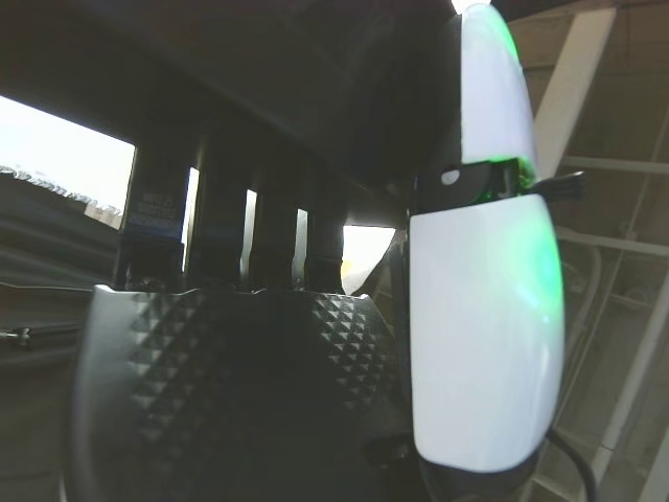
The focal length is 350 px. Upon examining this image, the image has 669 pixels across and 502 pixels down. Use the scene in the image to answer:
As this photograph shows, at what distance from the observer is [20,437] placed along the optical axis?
1.412 feet

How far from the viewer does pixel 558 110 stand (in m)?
1.816

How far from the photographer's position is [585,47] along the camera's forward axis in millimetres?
1826

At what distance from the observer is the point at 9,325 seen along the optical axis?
474 millimetres

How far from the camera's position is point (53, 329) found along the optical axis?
516 millimetres

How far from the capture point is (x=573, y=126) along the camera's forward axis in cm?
177.5

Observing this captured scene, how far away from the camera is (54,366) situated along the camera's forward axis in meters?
0.508

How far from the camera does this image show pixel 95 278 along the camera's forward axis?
639 millimetres

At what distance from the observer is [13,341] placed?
0.446 metres

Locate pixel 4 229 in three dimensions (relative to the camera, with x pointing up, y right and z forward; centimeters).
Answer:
(7.7, -56.3, 55.3)
